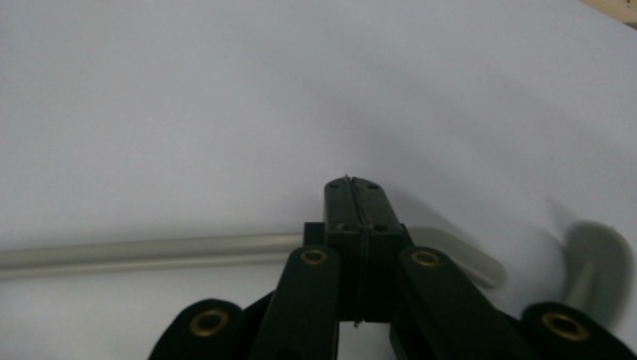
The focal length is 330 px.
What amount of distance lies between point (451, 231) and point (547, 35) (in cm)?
11.1

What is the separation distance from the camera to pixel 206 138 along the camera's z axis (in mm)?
143

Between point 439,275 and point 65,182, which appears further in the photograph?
point 65,182

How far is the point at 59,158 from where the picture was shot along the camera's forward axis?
14.2cm

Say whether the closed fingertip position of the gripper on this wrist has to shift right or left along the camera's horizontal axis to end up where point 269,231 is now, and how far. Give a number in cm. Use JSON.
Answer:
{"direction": "left", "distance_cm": 2.8}

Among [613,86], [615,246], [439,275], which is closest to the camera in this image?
[439,275]

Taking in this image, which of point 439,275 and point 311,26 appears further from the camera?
point 311,26

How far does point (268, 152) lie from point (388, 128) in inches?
2.09

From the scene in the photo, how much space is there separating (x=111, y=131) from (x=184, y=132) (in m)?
0.03

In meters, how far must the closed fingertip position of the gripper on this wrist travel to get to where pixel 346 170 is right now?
0.03

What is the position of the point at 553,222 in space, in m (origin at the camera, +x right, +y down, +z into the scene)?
(0.093, 0.017, 0.128)

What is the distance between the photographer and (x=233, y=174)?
138 mm

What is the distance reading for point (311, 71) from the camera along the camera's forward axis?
0.499ft

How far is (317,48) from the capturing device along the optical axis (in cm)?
15.6

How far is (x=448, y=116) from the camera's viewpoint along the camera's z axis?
143 mm

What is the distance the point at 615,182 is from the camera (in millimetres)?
132

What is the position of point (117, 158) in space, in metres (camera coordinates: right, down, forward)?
(-0.087, -0.009, 0.141)

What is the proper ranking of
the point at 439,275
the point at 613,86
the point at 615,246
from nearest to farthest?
the point at 439,275
the point at 615,246
the point at 613,86

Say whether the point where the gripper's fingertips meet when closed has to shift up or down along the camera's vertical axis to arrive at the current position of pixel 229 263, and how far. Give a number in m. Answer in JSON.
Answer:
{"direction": "down", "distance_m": 0.022}

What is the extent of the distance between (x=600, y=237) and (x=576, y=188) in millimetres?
21

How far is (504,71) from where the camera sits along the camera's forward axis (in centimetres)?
15.0

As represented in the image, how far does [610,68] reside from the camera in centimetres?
14.8

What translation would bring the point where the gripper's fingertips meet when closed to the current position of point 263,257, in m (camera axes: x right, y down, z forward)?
(-0.028, 0.021, 0.002)

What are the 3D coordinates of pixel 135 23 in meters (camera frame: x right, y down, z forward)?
(-0.092, -0.079, 0.164)

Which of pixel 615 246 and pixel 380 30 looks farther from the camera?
pixel 380 30

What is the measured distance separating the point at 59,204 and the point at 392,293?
0.457 feet

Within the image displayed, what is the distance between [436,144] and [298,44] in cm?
8.0
